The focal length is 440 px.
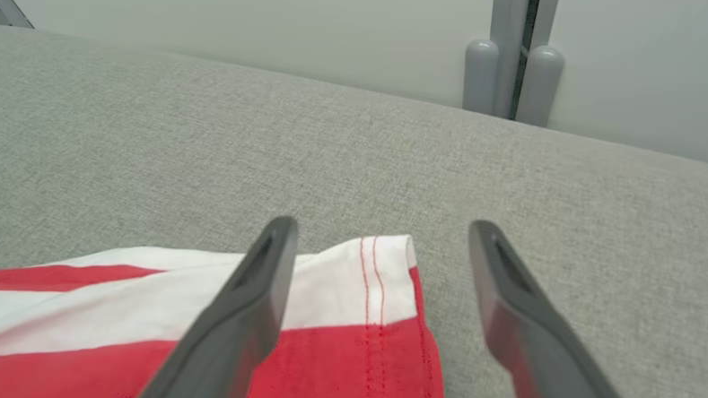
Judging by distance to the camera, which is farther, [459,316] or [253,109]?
[253,109]

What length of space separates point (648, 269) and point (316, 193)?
156 millimetres

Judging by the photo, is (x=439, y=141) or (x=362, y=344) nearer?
(x=362, y=344)

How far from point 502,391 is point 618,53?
433 millimetres

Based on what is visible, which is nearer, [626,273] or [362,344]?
[362,344]

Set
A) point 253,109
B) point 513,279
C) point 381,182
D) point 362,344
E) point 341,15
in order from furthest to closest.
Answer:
1. point 341,15
2. point 253,109
3. point 381,182
4. point 362,344
5. point 513,279

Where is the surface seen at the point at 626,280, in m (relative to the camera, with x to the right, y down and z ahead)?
(0.114, 0.034, 0.175)

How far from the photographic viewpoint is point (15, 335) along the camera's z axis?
162mm

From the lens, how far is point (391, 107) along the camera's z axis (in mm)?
280

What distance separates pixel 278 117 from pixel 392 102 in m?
0.073

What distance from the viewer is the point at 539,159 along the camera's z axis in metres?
0.234

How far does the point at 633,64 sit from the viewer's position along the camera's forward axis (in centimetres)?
44.7

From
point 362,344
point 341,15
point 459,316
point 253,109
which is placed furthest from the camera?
point 341,15

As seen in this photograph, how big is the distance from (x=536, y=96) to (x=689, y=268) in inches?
15.17

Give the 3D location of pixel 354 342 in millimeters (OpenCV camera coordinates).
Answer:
(0, 47, 144)

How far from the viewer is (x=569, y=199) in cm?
20.9

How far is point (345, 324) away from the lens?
0.479ft

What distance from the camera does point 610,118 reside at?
50.6 centimetres

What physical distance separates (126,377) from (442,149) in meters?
0.180

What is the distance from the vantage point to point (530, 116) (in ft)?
1.776

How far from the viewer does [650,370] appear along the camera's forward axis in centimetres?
15.0

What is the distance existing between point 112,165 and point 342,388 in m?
0.199

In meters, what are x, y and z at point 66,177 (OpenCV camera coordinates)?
(-0.161, -0.012, 0.259)
